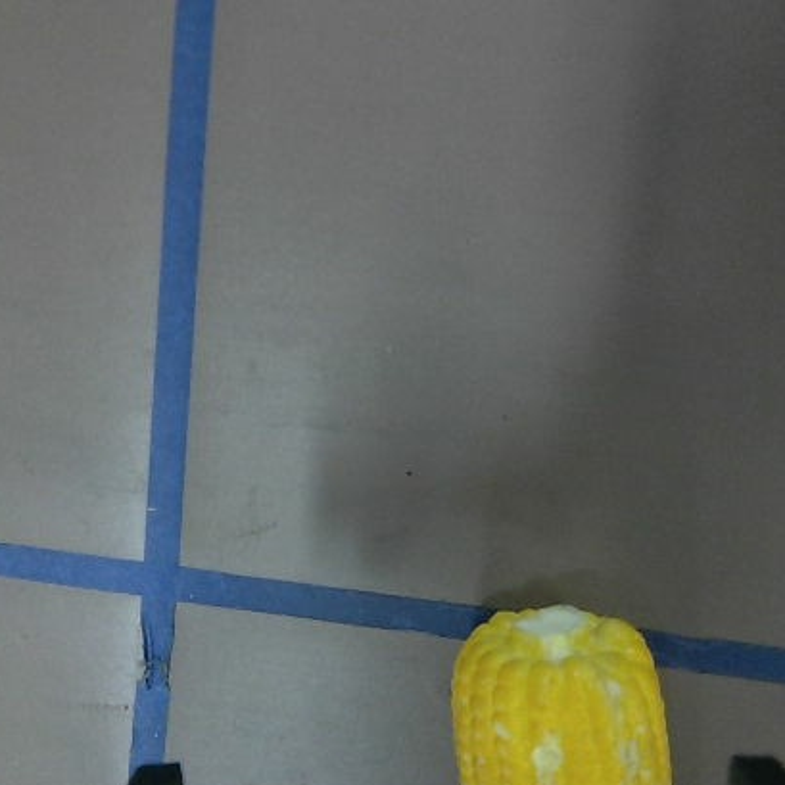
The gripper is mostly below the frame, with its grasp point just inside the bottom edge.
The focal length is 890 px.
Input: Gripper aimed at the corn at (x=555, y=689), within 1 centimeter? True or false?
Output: false
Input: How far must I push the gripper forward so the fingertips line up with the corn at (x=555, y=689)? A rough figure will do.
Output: 4 centimeters
